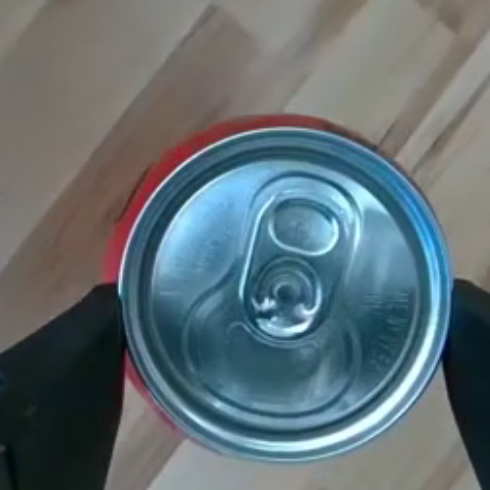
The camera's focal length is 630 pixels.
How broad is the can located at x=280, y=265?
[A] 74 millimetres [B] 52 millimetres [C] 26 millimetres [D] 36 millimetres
B
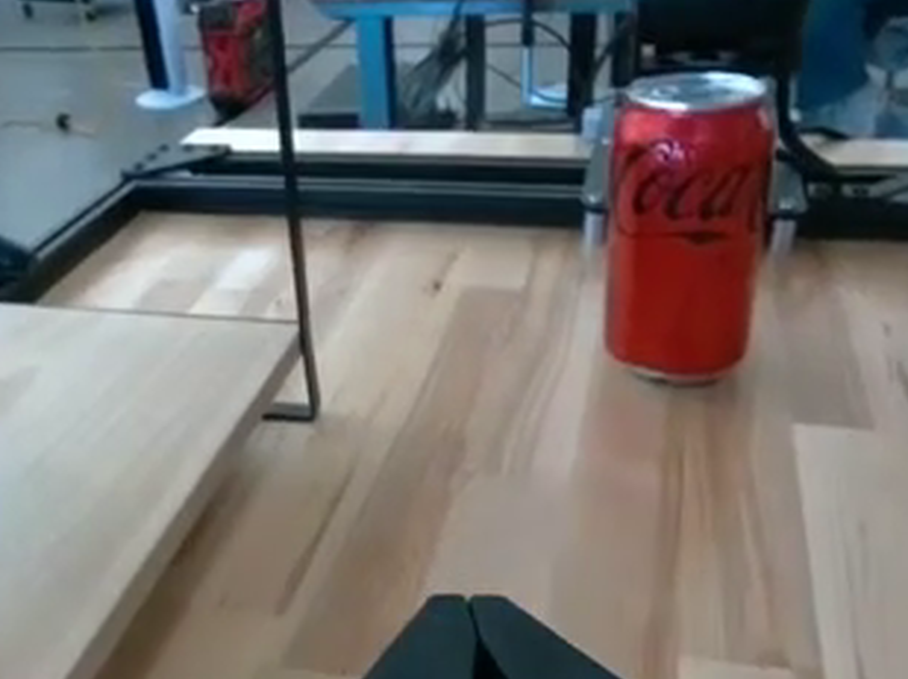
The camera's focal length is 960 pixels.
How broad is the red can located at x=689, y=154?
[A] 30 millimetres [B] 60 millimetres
B
